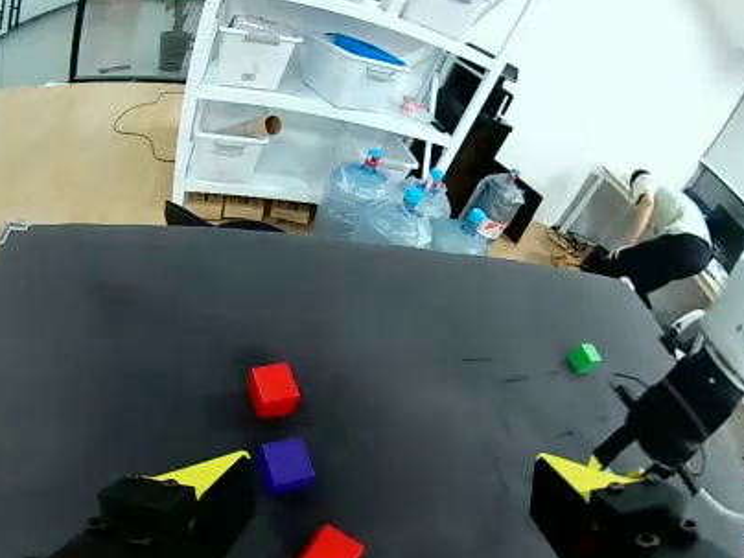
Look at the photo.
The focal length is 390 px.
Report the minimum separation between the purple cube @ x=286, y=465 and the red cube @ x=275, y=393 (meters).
about 0.029 metres
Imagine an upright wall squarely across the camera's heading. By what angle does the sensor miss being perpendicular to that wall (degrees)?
about 52 deg
